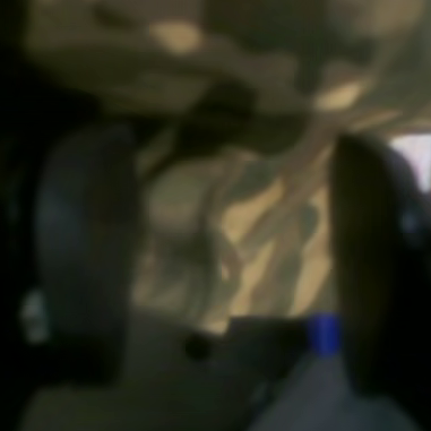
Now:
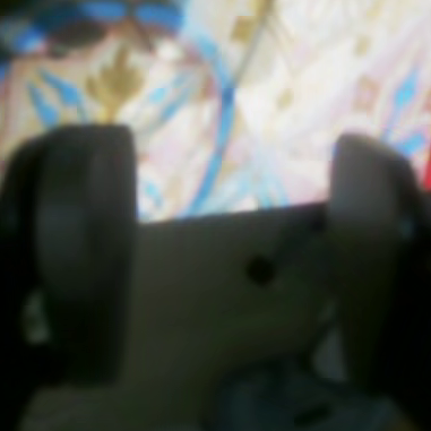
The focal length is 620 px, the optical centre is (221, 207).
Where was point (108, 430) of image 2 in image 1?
out of view
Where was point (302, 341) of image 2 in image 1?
[229, 423]
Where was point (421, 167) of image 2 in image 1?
hidden
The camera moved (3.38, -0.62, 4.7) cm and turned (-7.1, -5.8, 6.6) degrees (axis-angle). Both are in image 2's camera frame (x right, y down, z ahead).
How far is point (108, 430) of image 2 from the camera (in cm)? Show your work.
In image 1: out of view, so can't triangulate
Depth by eye ≈ 147.2 cm
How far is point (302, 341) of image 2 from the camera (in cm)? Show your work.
In image 1: (229, 423)
Lens distortion: small
Corrected for the turn = (229, 423) rotated by (7.1, 5.8, -6.6) degrees = (311, 336)
Parallax in x = 311 - 302 = 9 px, too small to triangulate
Depth by eye ≈ 168.5 cm
